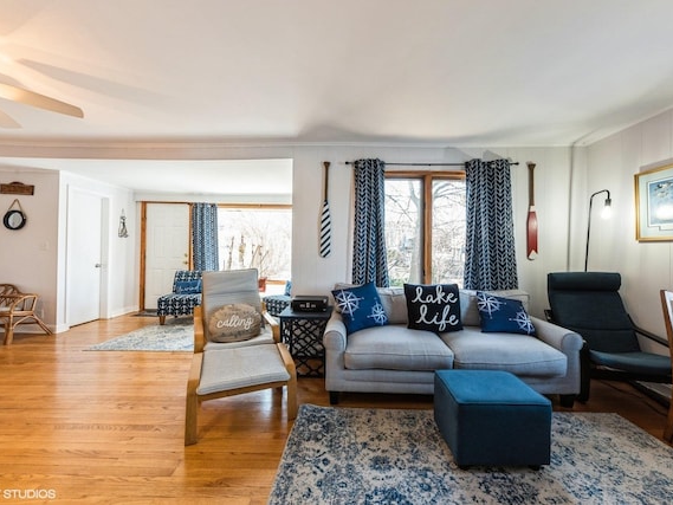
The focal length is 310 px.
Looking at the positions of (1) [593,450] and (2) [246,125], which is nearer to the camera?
(1) [593,450]

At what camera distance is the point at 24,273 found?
14.2 ft

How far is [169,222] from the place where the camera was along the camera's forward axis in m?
5.95

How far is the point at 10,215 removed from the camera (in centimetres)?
429

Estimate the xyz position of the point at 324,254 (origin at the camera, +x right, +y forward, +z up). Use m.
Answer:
(-0.13, 3.57, -0.03)

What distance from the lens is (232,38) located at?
1840mm

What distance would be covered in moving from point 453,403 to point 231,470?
1.30 meters

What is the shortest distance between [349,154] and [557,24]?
217cm

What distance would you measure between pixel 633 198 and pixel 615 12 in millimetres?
2043

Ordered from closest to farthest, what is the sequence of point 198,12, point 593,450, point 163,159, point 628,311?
point 198,12
point 593,450
point 628,311
point 163,159

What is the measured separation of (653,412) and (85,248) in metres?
6.90

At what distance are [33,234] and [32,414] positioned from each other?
3.21 m

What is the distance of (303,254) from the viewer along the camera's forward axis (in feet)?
11.8

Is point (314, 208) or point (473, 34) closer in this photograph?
point (473, 34)

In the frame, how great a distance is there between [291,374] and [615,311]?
2.95m

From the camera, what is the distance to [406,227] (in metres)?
3.68

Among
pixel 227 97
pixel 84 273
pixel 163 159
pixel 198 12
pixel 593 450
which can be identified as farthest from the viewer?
pixel 84 273

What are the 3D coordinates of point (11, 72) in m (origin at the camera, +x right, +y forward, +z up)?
(-2.28, 2.19, 1.26)

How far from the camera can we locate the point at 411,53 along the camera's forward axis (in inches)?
77.5

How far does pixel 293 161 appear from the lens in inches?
142

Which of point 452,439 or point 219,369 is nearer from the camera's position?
point 452,439

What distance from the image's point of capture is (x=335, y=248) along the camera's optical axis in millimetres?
3598

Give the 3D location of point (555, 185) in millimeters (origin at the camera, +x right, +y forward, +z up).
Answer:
(2489, 3572, 768)
